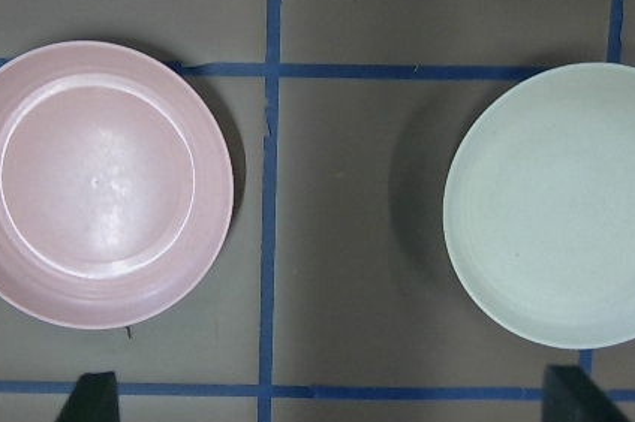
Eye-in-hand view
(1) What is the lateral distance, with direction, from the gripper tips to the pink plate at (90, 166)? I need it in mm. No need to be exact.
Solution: Around 147 mm to the left.
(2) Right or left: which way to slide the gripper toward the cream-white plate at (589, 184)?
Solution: Easy: right.
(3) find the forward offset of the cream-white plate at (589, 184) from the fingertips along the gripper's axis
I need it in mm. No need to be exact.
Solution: The cream-white plate at (589, 184): 343 mm.
